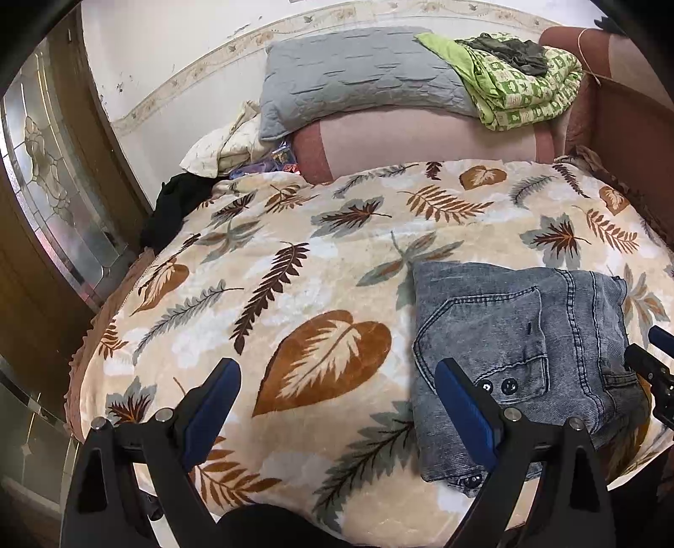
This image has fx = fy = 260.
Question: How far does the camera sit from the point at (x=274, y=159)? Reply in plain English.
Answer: Its depth is about 25.9in.

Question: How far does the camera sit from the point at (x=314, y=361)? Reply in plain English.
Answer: Its depth is about 10.4in.

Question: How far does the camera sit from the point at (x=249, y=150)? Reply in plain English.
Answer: Its depth is about 24.9in.

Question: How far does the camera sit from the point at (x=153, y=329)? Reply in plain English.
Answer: Its depth is about 14.6in.

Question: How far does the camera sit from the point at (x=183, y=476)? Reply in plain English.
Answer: Its depth is about 1.7in.

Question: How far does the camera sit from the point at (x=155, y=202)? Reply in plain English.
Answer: Its depth is about 39.9in.

